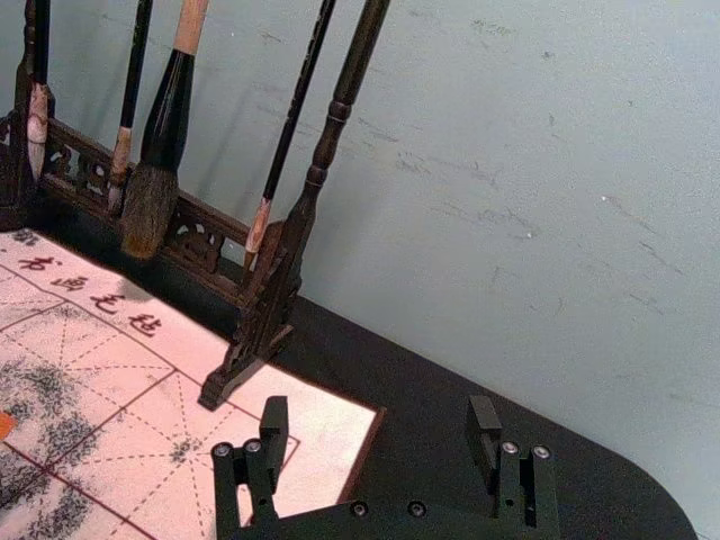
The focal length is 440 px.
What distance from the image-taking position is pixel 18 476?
0.710ft

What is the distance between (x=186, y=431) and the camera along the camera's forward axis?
0.27 metres

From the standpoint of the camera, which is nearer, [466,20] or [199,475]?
[199,475]

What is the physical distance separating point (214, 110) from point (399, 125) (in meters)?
0.18

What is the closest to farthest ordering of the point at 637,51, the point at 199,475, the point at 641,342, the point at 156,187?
the point at 199,475, the point at 156,187, the point at 637,51, the point at 641,342

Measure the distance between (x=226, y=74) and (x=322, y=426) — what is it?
1.064ft

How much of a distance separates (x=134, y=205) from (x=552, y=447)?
0.38 m

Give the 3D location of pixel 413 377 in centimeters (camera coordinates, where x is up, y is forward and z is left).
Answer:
(-9.5, 39.4, -5.0)

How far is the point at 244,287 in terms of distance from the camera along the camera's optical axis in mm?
310

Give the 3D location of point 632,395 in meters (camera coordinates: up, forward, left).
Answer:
(-0.112, 0.394, -0.247)

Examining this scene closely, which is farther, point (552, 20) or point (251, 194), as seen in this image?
point (251, 194)

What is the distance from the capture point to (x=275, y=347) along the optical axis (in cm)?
34.4

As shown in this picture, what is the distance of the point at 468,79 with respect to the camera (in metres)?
0.36

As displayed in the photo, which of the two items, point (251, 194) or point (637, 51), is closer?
point (637, 51)

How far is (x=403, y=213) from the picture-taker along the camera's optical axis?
40.3 centimetres

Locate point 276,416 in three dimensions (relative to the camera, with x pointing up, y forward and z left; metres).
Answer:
(-0.050, 0.151, 0.028)

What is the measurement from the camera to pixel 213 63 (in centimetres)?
41.1

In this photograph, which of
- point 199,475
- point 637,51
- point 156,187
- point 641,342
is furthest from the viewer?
point 641,342

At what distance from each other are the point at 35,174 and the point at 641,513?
551mm

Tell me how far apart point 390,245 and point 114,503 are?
11.19 inches

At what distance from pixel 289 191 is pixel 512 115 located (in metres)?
0.21

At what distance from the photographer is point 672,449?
15.68 inches

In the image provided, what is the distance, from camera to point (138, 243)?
308 millimetres
